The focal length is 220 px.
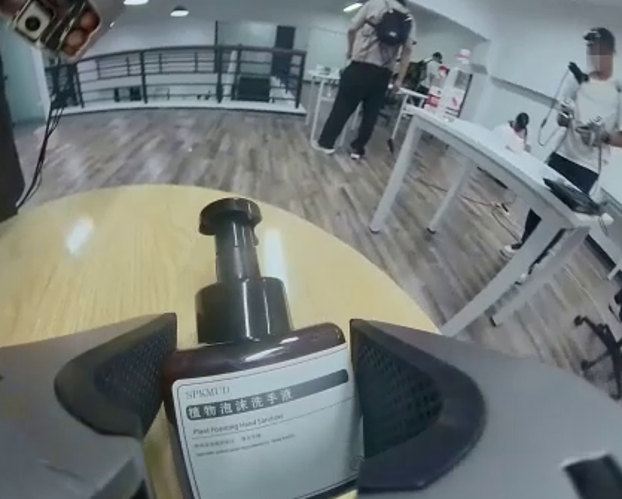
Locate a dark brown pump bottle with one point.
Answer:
[261,419]

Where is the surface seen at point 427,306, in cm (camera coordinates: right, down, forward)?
(64.6, 32.3, 124.4)

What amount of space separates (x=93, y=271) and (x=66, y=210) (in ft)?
0.452

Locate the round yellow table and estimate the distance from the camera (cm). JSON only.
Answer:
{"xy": [84, 253], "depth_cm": 18.1}

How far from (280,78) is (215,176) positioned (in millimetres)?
3188

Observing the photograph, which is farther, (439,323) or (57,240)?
(439,323)

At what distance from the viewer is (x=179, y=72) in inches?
109.29

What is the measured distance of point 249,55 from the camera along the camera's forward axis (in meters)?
2.988

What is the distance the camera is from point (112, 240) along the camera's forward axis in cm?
20.4

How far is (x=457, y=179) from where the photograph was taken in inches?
55.62

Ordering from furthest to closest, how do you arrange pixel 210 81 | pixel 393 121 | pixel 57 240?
pixel 393 121
pixel 210 81
pixel 57 240

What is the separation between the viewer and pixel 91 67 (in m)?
2.101

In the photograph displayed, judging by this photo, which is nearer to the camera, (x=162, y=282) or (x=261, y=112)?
(x=162, y=282)

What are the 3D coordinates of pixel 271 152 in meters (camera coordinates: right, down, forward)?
(-0.391, -1.005, 2.175)

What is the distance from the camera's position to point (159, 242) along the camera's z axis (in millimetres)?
225

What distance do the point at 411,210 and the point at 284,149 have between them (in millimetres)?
1418

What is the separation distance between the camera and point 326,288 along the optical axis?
0.248m

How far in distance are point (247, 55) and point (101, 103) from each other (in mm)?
3058

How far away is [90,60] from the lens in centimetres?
198.5
